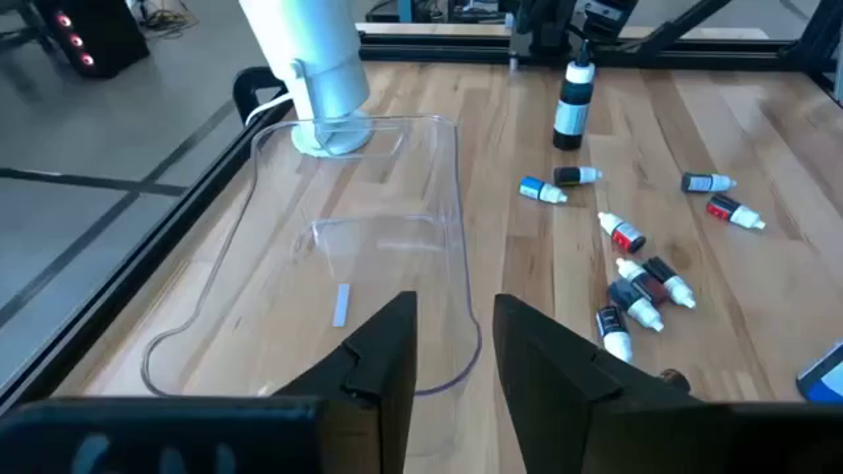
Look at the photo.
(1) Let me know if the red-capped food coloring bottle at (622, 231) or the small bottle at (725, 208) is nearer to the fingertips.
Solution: red-capped food coloring bottle
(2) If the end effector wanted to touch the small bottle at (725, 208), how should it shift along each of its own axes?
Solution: 0.274 m right; 0.053 m down; 0.292 m forward
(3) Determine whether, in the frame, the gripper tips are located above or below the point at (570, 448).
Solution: above
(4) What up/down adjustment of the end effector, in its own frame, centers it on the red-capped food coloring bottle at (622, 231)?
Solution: 0.068 m down
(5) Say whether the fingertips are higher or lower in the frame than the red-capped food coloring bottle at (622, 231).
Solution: lower
